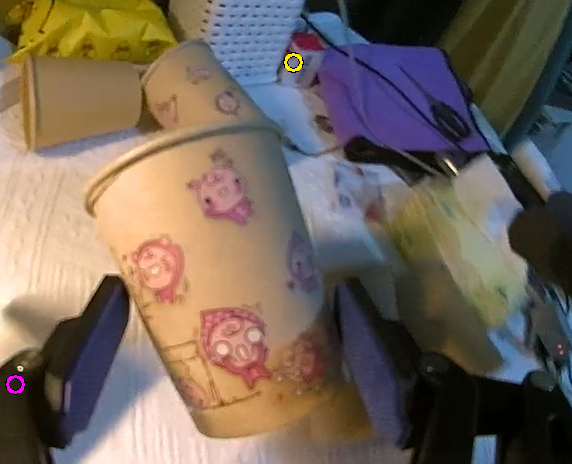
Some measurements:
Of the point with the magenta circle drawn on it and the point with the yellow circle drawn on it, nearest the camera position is the point with the magenta circle drawn on it.
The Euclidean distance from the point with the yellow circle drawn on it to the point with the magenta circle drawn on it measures 36.5 cm.
